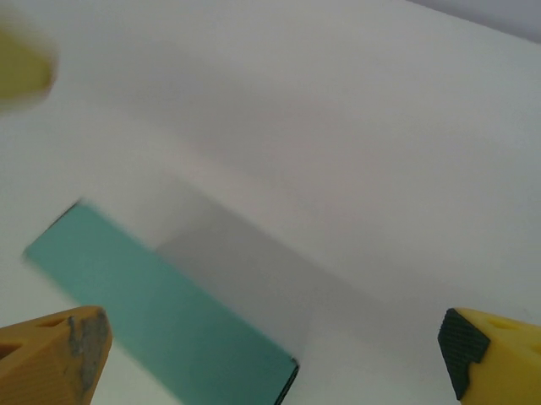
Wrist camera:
The z-distance from the camera to the point at (247, 239) is 282 mm.
The camera sees the point at (370, 223) at a depth of 284 mm.
The point at (159, 94) is at a depth of 368 mm.
From the point at (336, 339) to the point at (159, 94) it is 309 mm.
